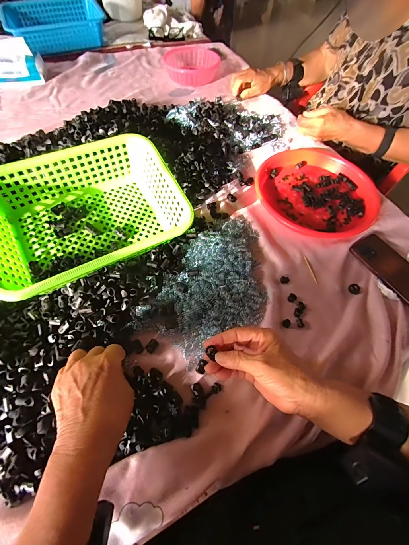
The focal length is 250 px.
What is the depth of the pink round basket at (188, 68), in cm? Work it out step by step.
Edge pixels: (163, 61), (220, 61)
Real span ≈ 18.2 cm
Apparent span = 220 - 163 = 57 px
Distance = focal length · real span / apparent span = 250 · 18.2 / 57 = 79.8 cm
